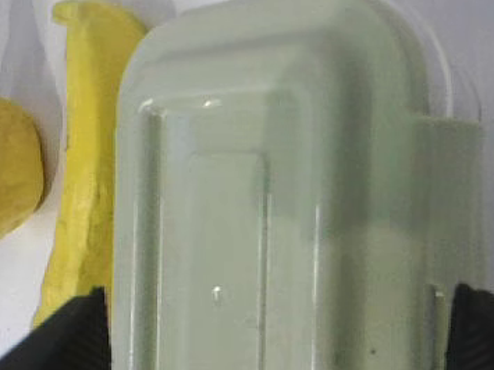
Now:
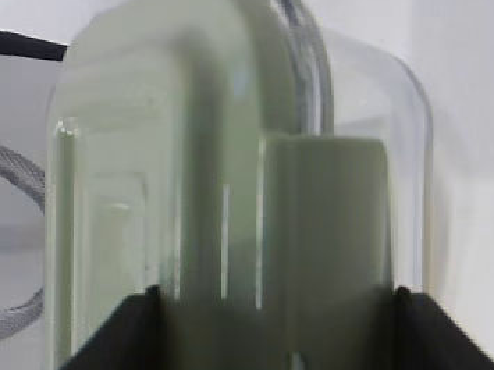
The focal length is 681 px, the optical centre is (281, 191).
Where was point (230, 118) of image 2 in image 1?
moved
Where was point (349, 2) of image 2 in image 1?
out of view
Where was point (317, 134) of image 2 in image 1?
moved
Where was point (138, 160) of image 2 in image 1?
moved
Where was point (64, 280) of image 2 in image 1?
moved
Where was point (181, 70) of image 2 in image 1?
moved
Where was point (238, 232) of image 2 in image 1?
moved
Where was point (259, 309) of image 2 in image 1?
moved
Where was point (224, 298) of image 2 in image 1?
moved
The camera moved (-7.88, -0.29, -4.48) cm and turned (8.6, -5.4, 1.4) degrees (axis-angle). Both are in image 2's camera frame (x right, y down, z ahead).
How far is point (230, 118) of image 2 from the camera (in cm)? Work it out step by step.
In image 1: it moved, so can't triangulate
Estimated depth ~ 10.6 cm
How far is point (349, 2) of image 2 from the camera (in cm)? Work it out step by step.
In image 1: out of view, so can't triangulate
Estimated depth ~ 36.3 cm
